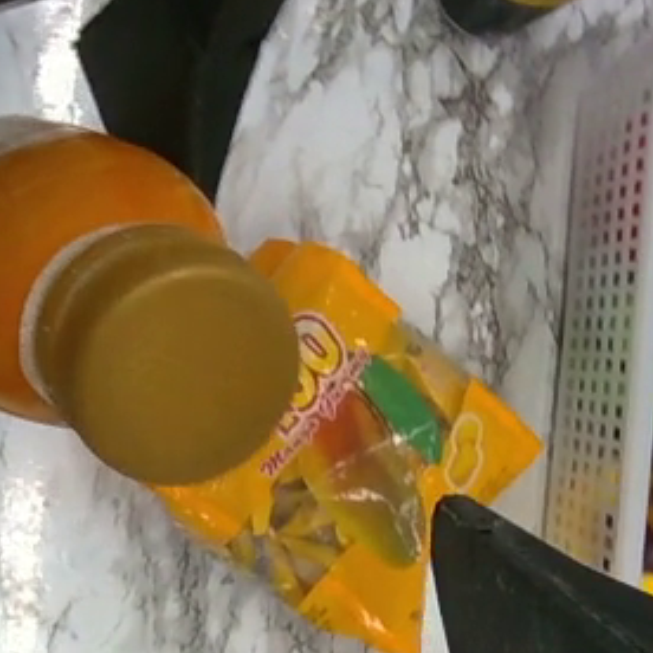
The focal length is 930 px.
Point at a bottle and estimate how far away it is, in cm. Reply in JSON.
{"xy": [91, 304], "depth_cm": 14.3}
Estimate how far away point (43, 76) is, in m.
0.42
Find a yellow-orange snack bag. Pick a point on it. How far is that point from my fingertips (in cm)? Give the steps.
Where the fingertips would meet: at (162, 520), depth: about 14.9 cm
Yellow-orange snack bag: at (386, 429), depth: about 39.9 cm
Ahead = object depth - fingertip depth = 39.9 - 14.9 = 25.0 cm
Right of the fingertips: about 8.6 cm
Down from the fingertips: about -0.6 cm
Total distance = sqrt(ahead^2 + right^2 + down^2) = sqrt(25.0^2 + 8.6^2 + (-0.6)^2) = 26.4 cm
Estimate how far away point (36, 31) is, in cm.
41.8
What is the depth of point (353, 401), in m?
0.39
